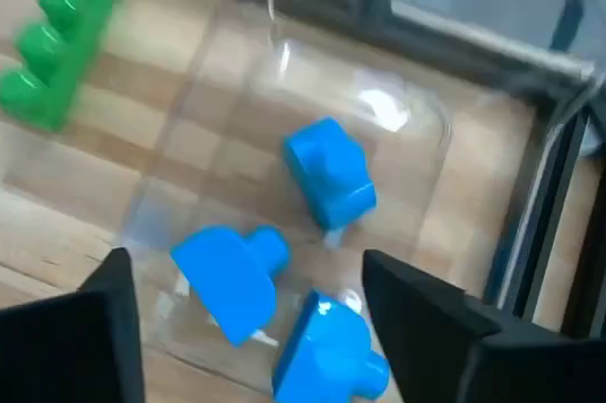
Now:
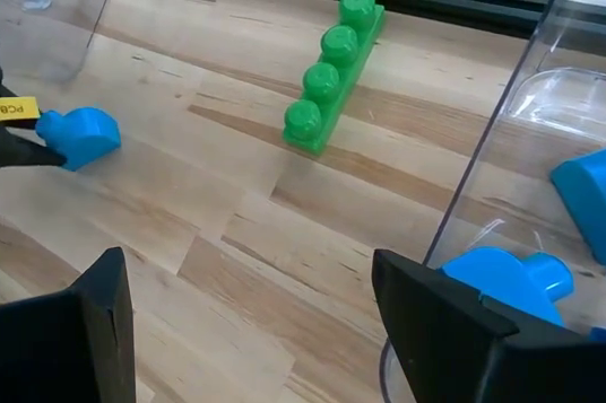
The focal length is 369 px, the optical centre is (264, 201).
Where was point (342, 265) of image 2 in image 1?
[88, 258]
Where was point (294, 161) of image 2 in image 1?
[26, 141]
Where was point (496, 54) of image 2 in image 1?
[241, 24]
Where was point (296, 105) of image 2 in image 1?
[6, 73]
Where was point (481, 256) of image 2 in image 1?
[208, 239]
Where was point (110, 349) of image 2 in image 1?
on the gripper
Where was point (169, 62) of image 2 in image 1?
out of view
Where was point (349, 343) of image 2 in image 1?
hidden
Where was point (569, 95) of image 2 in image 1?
[301, 70]
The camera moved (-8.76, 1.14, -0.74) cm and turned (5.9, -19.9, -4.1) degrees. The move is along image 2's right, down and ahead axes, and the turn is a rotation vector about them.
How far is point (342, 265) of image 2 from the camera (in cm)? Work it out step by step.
Same point in image 1: (88, 258)
Lens distortion: small
Corrected for the turn = (88, 258) rotated by (-5.9, 19.9, 4.1) degrees = (221, 283)
Disparity in x = 221 - 342 = -121 px
Pixels from centre = 221 - 264 = -43 px
Depth = (focal length * move right - pixels from centre * move ahead) / disparity = (369 * (-8.76) - (-43) * (-0.74)) / (-121) = (-3232.44 - 31.82) / (-121) = -3264.26 / (-121) = 27.0 cm
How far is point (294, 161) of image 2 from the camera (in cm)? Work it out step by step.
Same point in image 1: (26, 141)
Lens distortion: small
Corrected for the turn = (26, 141) rotated by (-5.9, 19.9, 4.1) degrees = (184, 175)
Disparity in x = 184 - 294 = -110 px
Pixels from centre = 184 - 264 = -80 px
Depth = (focal length * move right - pixels from centre * move ahead) / disparity = (369 * (-8.76) - (-80) * (-0.74)) / (-110) = (-3232.44 - 59.2) / (-110) = -3291.64 / (-110) = 29.9 cm
